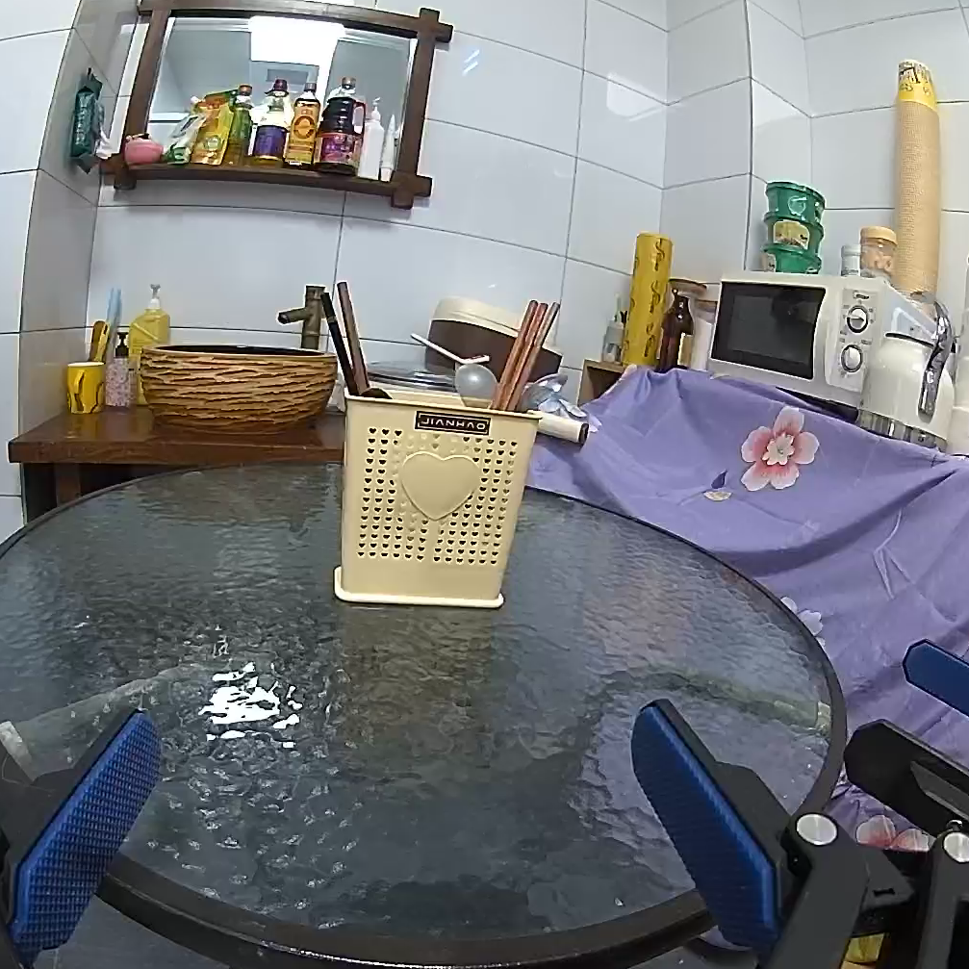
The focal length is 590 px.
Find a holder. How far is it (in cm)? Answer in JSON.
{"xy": [435, 508], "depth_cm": 43.3}
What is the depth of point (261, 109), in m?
1.073
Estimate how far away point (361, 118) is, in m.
1.098
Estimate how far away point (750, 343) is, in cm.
103.3
